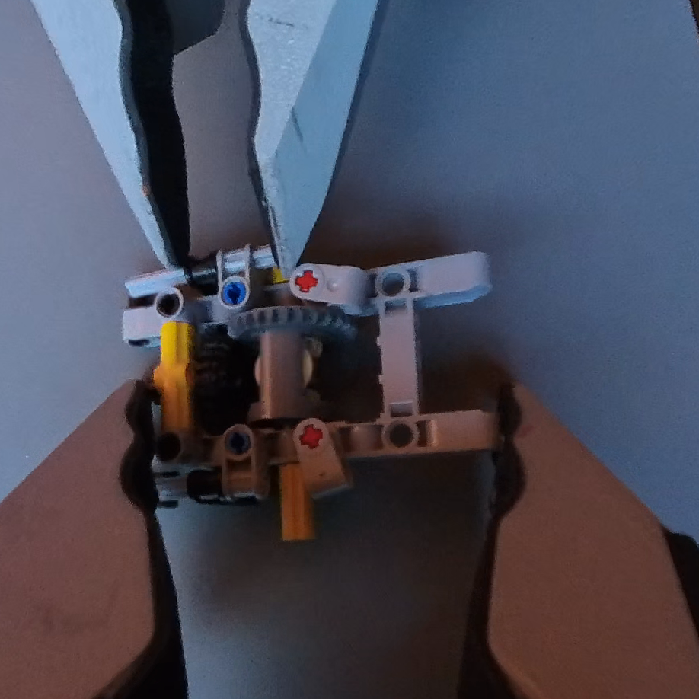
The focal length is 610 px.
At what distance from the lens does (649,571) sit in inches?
3.16

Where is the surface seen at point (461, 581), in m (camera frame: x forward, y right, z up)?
(0.140, 0.026, -0.057)

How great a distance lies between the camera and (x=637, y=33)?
0.601 ft

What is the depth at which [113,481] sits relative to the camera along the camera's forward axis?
0.309ft

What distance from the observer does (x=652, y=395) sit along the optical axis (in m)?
0.155

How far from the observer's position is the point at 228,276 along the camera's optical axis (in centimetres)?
13.7

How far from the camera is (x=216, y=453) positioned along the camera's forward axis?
0.130 meters

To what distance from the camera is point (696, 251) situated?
166 millimetres

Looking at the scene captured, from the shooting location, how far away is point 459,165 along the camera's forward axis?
171 mm

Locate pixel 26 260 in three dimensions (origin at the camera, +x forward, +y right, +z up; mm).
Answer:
(159, -83, 20)

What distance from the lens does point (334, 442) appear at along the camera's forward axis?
12.1 centimetres
